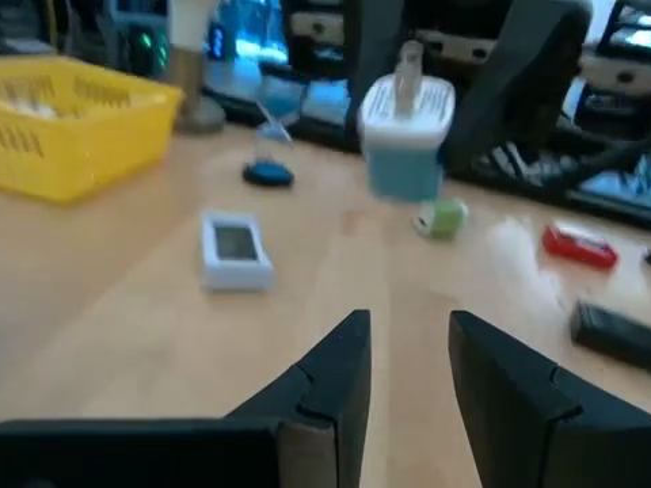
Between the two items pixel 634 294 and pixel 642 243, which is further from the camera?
pixel 642 243

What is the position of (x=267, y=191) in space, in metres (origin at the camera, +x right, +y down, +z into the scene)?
(-0.047, -0.044, 0.375)

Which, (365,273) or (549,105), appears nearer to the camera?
(549,105)

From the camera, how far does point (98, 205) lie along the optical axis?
295 mm

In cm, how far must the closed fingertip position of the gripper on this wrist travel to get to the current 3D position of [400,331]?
13.3

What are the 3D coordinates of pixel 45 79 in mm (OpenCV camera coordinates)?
(-219, -130, 367)

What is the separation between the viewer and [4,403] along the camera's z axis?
0.159 meters

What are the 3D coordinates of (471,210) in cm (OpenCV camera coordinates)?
(15.2, -3.4, 44.3)

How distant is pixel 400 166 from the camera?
0.487ft

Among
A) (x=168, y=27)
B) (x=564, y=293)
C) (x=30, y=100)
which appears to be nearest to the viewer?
(x=564, y=293)

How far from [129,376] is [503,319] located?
0.209m

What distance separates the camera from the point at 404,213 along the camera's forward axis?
396 millimetres

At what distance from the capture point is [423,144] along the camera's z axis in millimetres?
138

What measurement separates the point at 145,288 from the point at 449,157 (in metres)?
0.165

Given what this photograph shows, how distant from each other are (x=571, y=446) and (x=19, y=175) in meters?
0.317

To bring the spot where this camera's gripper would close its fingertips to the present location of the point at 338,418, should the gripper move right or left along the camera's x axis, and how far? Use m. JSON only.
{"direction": "left", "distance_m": 0.019}

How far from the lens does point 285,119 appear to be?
37.6cm

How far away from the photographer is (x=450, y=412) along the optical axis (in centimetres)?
19.0

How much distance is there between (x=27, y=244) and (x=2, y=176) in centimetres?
6.8

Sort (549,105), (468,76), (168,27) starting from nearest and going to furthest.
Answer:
1. (549,105)
2. (468,76)
3. (168,27)

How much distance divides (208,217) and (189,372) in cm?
11.6

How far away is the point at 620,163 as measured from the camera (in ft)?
1.606

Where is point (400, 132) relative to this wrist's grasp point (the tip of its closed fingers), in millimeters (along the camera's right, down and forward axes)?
(3, -56, 31)

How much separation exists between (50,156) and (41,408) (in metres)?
0.163

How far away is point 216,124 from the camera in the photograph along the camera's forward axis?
48.1cm

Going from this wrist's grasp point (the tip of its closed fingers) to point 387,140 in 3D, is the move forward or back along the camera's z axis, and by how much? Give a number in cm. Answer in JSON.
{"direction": "forward", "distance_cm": 3.4}

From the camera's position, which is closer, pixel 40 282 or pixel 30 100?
pixel 40 282
